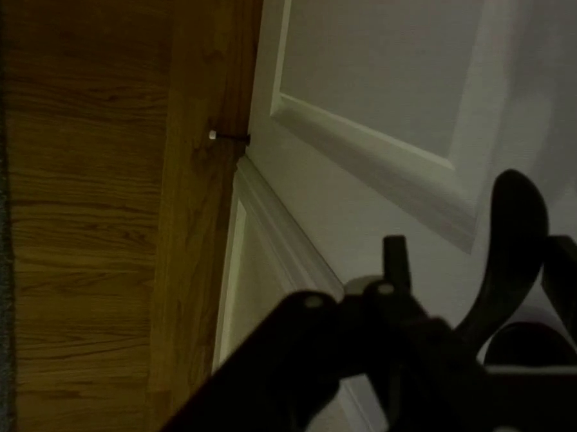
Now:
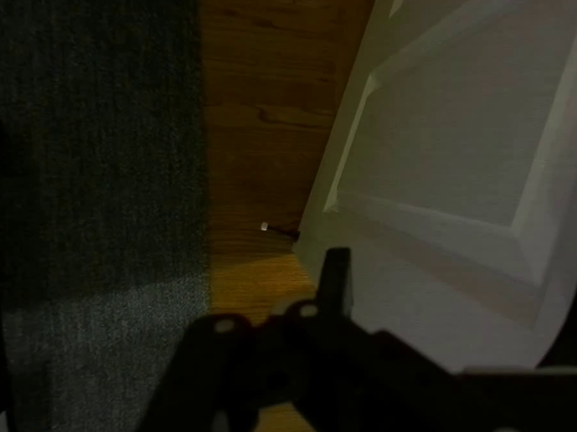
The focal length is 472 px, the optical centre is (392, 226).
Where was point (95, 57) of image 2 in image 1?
out of view
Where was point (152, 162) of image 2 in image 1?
out of view
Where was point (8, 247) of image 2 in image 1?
out of view
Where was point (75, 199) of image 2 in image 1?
out of view
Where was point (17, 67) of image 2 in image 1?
out of view
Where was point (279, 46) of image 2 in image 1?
out of view
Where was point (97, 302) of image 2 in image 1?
out of view
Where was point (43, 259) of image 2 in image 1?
out of view
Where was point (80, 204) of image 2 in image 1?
out of view
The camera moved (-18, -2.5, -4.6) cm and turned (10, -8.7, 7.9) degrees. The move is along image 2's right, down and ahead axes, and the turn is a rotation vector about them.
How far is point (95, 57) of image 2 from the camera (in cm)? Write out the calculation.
In image 1: out of view, so can't triangulate
Depth by eye ≈ 89.8 cm
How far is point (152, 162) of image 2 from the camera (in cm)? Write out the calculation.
In image 1: out of view, so can't triangulate
Depth by eye ≈ 94.7 cm
